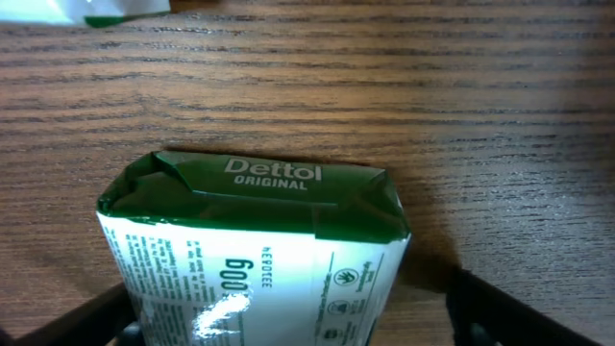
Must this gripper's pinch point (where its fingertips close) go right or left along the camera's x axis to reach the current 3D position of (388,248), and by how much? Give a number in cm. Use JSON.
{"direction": "right", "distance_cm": 1.6}

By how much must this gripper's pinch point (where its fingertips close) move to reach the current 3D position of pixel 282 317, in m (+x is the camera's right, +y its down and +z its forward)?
(-0.005, -0.003, -0.028)

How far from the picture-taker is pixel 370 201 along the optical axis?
65 millimetres

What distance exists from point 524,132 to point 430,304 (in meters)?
0.063

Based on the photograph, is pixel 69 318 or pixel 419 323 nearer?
pixel 69 318

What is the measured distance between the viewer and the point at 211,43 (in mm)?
62

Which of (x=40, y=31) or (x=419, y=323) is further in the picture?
(x=419, y=323)

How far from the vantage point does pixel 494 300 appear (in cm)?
7.2

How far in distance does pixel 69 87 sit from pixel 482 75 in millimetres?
89

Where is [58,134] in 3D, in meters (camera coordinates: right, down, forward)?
(-0.058, -0.009, 0.072)

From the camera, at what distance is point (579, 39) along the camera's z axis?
0.202 feet

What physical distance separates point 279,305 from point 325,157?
35 millimetres

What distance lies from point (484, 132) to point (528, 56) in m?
0.017

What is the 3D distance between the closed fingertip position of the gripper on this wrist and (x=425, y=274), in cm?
3.7

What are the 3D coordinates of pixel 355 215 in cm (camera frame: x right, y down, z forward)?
(0.9, 0.8, 6.0)

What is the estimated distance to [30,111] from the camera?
0.228 ft

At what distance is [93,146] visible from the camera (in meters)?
0.074

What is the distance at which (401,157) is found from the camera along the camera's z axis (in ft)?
0.246

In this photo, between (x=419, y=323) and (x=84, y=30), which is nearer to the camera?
(x=84, y=30)

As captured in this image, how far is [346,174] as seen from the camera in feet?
0.234

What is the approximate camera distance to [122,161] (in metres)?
0.076

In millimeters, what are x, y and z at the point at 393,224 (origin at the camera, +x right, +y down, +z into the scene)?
(17, 10, 60)

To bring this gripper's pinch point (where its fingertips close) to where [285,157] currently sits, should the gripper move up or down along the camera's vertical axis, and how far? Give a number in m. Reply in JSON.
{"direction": "up", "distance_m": 0.038}

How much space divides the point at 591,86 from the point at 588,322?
91 mm

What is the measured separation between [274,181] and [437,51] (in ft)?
0.140
